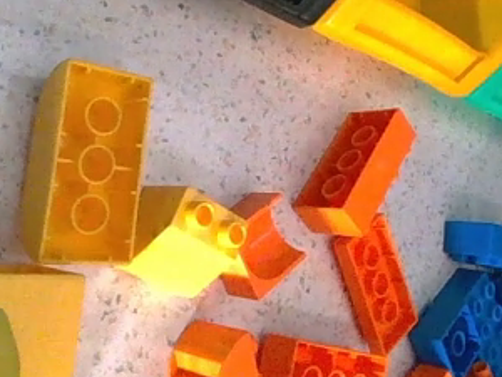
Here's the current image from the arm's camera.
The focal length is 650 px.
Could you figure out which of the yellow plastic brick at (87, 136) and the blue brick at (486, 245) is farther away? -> The blue brick
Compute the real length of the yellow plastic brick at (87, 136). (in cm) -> Around 6.3 cm
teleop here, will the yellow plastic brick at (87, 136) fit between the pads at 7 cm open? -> Yes
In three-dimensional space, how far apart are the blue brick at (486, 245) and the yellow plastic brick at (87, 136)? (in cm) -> Around 24.2 cm
